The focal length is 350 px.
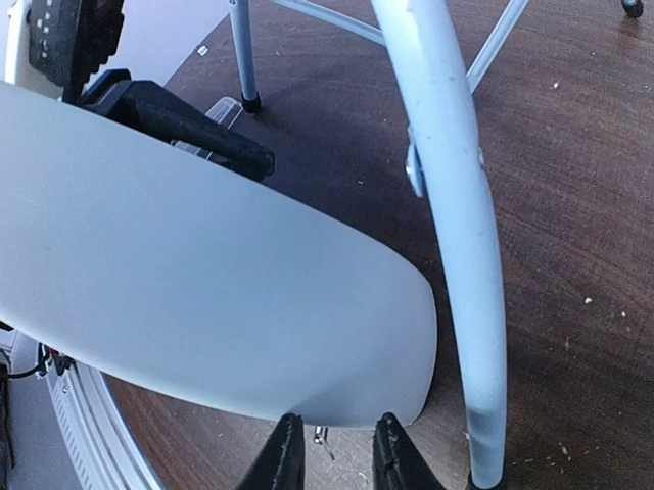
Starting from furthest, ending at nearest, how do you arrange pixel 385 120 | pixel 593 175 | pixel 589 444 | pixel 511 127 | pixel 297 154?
pixel 297 154, pixel 385 120, pixel 511 127, pixel 593 175, pixel 589 444

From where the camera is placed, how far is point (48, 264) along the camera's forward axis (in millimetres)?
54

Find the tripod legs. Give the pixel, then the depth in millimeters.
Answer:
(450,204), 64 millimeters

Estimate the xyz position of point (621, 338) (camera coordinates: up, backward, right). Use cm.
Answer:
(-4.7, -12.5, 14.3)

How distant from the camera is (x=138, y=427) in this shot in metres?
0.243

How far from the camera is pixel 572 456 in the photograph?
0.115 metres

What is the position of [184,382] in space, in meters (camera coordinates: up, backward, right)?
(-0.033, -0.072, -0.034)

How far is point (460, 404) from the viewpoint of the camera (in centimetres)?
15.3

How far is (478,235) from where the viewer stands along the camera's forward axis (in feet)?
0.214

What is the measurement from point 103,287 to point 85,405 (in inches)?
14.34

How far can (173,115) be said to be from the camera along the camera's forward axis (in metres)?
0.142

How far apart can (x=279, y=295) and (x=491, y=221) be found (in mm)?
56

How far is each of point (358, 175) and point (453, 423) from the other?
0.555 feet

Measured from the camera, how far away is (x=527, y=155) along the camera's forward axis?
185 mm

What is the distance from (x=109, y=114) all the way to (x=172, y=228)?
101mm

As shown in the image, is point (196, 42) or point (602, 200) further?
point (196, 42)

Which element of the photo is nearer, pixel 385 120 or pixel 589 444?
pixel 589 444

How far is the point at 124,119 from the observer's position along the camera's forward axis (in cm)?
13.8

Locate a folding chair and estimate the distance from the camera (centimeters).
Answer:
(184, 276), 7.4 centimeters
